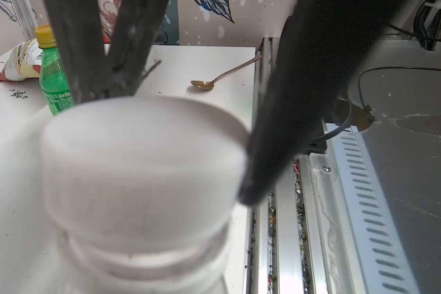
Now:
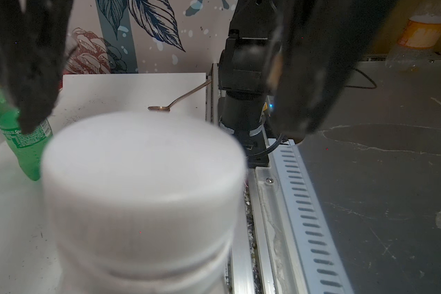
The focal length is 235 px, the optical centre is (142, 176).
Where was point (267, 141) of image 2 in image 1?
[325, 126]
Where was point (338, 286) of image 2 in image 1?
[404, 292]
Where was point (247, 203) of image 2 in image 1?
[298, 191]
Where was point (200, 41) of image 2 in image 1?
[253, 11]
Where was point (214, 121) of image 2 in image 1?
[261, 100]
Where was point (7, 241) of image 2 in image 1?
[46, 204]
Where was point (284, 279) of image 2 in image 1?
[338, 276]
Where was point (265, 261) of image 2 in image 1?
[317, 254]
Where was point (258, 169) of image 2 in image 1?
[313, 156]
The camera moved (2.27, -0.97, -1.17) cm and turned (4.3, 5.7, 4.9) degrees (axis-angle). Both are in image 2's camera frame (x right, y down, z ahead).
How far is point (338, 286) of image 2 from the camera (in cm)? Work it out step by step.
Match in image 1: (404, 292)
Lens distortion: small, but non-square pixels can throw off triangulation
Estimated depth ~ 23.4 cm
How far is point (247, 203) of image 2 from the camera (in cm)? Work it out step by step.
Match in image 1: (298, 191)
Lens distortion: small
With the camera's turn undone = (298, 191) rotated by (-4.3, -5.7, -4.9) degrees = (268, 196)
Shift in x = 268 - 247 = 21 px
Pixels from centre = 268 - 142 = 126 px
Depth = (focal length * move right - pixels from centre * move ahead) / shift = (235 * 2.27 - 126 * (-1.17)) / 21 = (533.45 - (-147.42)) / 21 = 680.87 / 21 = 32.4 cm
